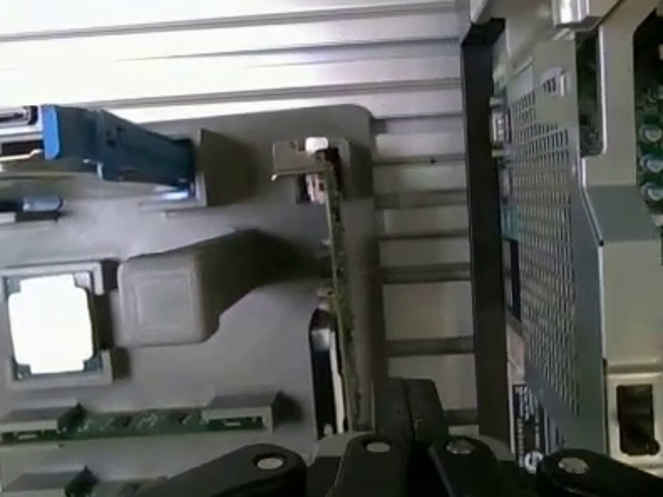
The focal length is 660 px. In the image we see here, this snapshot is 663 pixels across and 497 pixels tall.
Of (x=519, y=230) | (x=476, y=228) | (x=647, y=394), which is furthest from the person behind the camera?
(x=476, y=228)

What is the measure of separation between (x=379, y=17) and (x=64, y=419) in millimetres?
268

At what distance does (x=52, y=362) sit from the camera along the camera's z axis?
1.151ft

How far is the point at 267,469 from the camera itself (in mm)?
103

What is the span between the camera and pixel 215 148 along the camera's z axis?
33.3 cm

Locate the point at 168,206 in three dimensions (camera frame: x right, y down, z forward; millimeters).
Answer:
(-78, -20, 319)

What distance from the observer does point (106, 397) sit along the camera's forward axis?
14.40 inches

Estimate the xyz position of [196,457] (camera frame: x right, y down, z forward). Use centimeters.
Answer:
(-7.2, 11.3, 36.2)

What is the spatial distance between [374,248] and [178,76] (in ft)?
0.465

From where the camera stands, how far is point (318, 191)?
271 mm

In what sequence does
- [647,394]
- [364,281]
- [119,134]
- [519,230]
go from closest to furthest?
[647,394]
[119,134]
[519,230]
[364,281]

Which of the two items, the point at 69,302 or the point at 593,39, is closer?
the point at 593,39

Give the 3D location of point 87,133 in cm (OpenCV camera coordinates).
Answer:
(-7.4, -3.5, 20.2)

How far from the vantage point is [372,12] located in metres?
0.345

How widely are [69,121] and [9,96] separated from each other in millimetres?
205

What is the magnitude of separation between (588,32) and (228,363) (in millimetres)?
248

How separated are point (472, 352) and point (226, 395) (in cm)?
13.4

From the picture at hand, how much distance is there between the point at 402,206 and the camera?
1.153ft

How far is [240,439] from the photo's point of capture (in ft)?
1.175

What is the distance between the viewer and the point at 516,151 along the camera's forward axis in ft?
0.934

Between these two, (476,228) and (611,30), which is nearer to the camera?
(611,30)

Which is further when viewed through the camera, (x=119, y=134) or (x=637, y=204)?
(x=119, y=134)

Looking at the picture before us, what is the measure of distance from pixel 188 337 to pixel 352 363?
108mm
